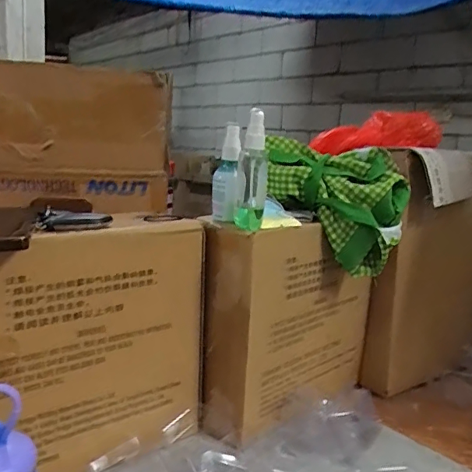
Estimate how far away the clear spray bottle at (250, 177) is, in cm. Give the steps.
Edge pixels: (257, 108), (247, 231)
Actual span ≈ 14.4 cm
Span in pixels = √((257 - 247)² + (231 - 108)²) = 123 px
Focal length ≈ 500 px
Distance from the camera = focal length · actual span / span in pixels = 500 · 14.4 / 123 = 58.5 cm
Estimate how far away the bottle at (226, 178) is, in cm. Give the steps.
Edge pixels: (231, 122), (220, 221)
Actual span ≈ 12.3 cm
Span in pixels = √((231 - 220)² + (221 - 122)²) = 100 px
Distance from the camera = focal length · actual span / span in pixels = 500 · 12.3 / 100 = 61.5 cm
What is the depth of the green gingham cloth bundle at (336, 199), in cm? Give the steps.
Edge pixels: (267, 192), (410, 192)
Actual span ≈ 19.4 cm
Span in pixels = 410 - 267 = 143 px
Distance from the camera = focal length · actual span / span in pixels = 500 · 19.4 / 143 = 67.8 cm
